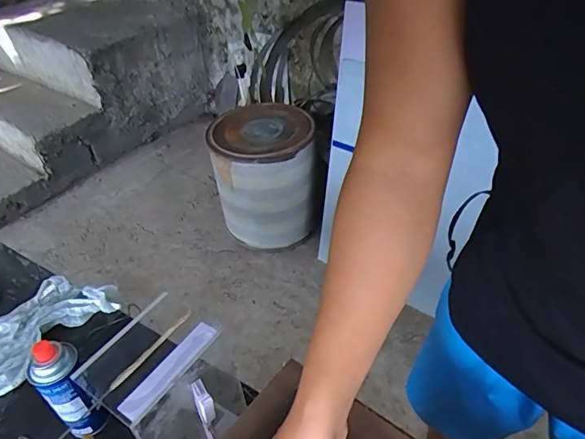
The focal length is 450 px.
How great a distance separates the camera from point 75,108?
7.150ft

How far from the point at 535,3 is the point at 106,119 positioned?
2.31m

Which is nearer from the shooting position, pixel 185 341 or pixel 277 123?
pixel 185 341

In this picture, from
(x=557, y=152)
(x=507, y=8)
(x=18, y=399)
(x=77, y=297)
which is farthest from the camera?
(x=77, y=297)

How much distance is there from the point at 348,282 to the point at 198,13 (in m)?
2.44

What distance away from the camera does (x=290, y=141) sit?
5.233ft

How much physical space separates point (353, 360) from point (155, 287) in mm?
1419

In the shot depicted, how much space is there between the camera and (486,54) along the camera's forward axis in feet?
0.93

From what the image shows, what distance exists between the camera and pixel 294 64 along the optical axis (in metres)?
2.12

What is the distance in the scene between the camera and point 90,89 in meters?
2.21

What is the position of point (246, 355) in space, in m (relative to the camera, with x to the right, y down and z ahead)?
(-0.149, 0.441, 1.460)

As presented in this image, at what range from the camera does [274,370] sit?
1.42 metres

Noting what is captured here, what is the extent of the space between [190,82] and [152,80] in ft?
0.71

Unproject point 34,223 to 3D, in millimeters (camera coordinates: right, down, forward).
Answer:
(-1170, 17, 2032)

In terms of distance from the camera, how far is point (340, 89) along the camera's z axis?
1435 millimetres

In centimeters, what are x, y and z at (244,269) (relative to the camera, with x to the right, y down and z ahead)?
(-18.4, 18.8, 170.5)

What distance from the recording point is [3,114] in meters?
2.10

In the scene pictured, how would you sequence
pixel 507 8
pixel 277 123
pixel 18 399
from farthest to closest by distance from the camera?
1. pixel 277 123
2. pixel 18 399
3. pixel 507 8

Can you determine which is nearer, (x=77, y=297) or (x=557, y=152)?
(x=557, y=152)

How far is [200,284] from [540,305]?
1.36 metres

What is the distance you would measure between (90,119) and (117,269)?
0.82m

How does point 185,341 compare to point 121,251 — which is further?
point 121,251

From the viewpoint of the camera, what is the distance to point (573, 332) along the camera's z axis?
0.45 metres
